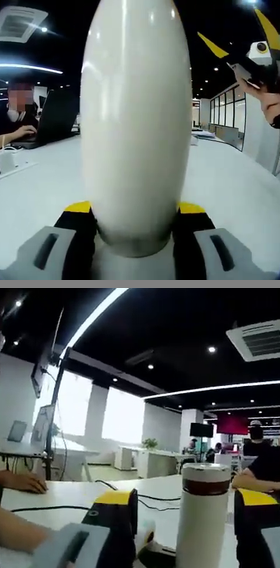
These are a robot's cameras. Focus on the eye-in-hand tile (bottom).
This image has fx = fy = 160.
Distance of the cup near (202, 546) from the lens?
A) 15 cm
B) 28 cm
C) 8 cm
A
The spot at (148, 433) is it farther from camera than the spot at (72, 461)?
A) No
B) Yes
B
How long would a straight line from the cup near (202, 546) to the spot at (97, 481) be?
A) 73 cm
B) 105 cm
A
